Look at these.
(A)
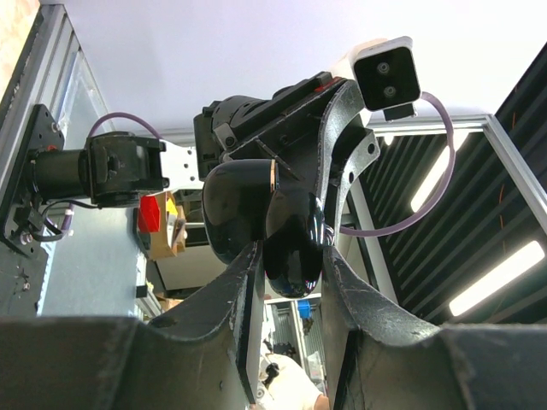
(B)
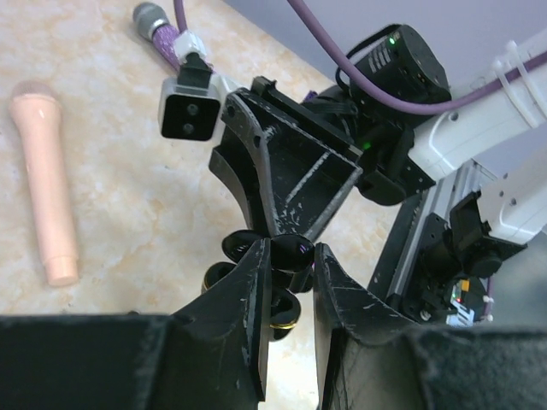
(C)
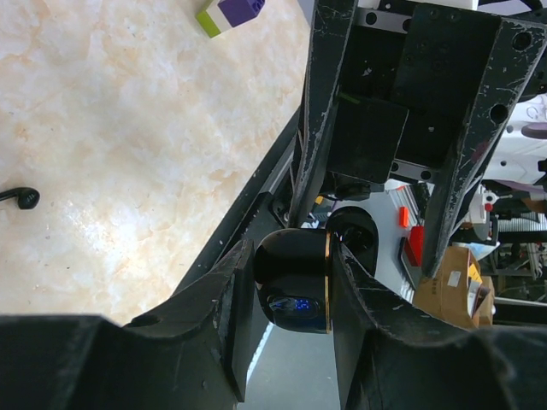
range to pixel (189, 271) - 1.4 feet.
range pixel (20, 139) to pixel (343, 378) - 1.0 feet.
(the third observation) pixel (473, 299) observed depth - 9.8 feet.
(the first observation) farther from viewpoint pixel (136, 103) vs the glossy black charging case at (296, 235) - Pixel (136, 103).
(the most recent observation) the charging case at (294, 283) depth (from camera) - 0.4 feet.
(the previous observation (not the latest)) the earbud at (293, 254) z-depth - 0.5 feet.
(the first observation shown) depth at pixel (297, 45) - 2.3 feet.
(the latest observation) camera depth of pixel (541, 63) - 0.7 feet.
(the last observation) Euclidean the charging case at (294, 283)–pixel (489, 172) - 1.4 feet.
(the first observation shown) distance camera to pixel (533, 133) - 7.5 feet.
